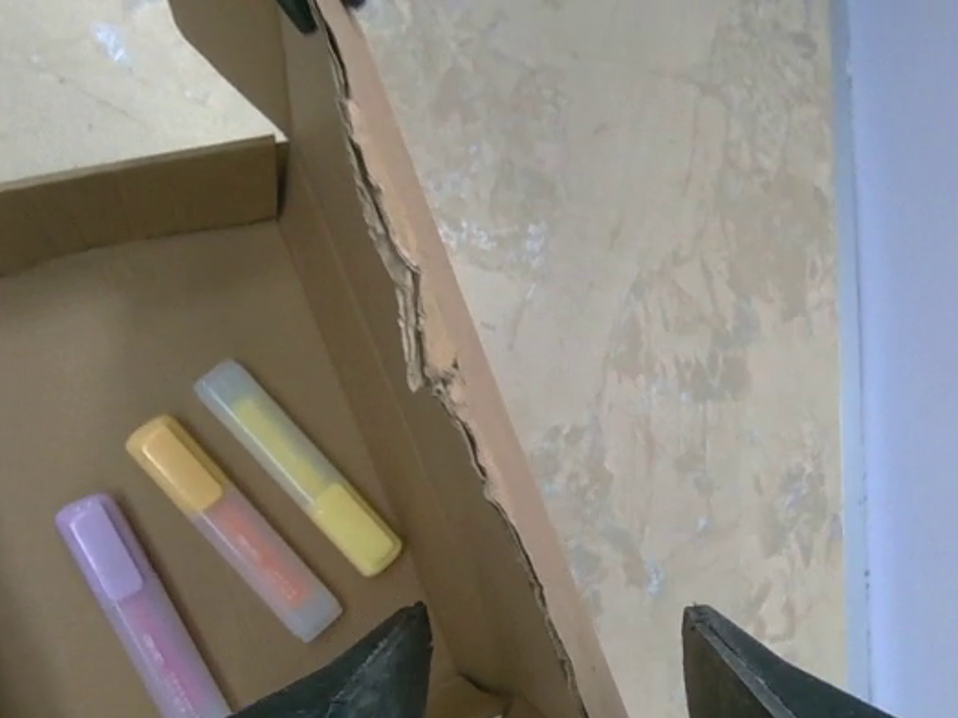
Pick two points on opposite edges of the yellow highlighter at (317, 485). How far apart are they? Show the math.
Physical size ≈ 12.2 cm
Opposite edges: (210, 371), (390, 564)
Apparent size = sqrt((390 - 210)^2 + (564 - 371)^2) = 264 px
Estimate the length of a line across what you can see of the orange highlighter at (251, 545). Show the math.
Physical size ≈ 12.0 cm
Opposite edges: (143, 426), (325, 627)
Apparent size = sqrt((325 - 143)^2 + (627 - 426)^2) = 271 px
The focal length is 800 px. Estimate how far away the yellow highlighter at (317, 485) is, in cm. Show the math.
Depth = focal length * physical size / apparent size = 800 * 12.2 / 264 = 37.0 cm
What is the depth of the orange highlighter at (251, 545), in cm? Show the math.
Depth = focal length * physical size / apparent size = 800 * 12.0 / 271 = 35.4 cm
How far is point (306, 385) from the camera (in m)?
0.387
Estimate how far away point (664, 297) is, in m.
0.489
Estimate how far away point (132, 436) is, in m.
0.344
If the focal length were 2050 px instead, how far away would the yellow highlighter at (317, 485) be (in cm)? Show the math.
Depth = focal length * physical size / apparent size = 2050 * 12.2 / 264 = 94.7 cm
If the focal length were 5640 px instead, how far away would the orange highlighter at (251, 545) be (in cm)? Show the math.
Depth = focal length * physical size / apparent size = 5640 * 12.0 / 271 = 249.7 cm
